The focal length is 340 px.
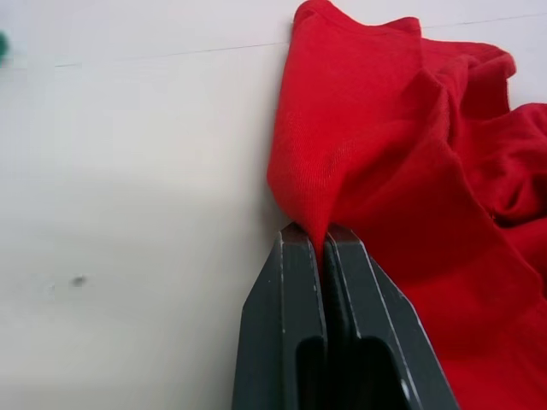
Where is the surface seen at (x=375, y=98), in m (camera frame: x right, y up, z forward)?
(0.045, 0.046, 0.148)

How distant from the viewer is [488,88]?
0.516 ft

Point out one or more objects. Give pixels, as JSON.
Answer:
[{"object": "red t-shirt", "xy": [402, 162]}, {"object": "pale tabletop", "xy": [128, 188]}]

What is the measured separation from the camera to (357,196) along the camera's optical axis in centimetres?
9.8

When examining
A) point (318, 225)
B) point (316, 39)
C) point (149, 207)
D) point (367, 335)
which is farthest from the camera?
point (316, 39)

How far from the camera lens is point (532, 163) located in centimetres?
12.4

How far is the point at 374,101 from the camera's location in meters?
0.146

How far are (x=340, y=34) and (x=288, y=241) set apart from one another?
0.152 m

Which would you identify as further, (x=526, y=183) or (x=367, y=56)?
(x=367, y=56)

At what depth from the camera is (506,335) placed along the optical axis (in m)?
0.084

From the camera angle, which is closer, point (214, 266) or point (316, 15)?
point (214, 266)

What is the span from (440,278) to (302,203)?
44mm

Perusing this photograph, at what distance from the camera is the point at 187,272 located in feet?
0.322

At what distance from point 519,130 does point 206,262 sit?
13.3 cm

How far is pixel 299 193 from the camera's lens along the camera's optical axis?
8.7 centimetres

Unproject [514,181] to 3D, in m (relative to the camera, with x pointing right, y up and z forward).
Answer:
(0.084, 0.008, 0.116)

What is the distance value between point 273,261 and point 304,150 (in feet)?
0.144

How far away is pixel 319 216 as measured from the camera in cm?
8.0
